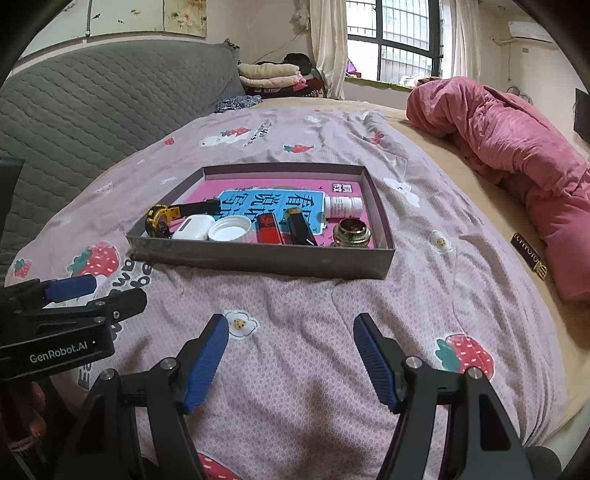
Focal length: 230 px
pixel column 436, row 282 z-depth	20.6 centimetres
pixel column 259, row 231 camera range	25.0 centimetres
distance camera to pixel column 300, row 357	15.8 centimetres
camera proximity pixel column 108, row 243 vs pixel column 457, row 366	pixel column 457, row 366
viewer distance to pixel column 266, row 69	148.8 centimetres
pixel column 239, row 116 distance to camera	82.6 centimetres
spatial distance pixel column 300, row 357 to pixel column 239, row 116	93.2 centimetres
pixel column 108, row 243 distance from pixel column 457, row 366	45.5 centimetres
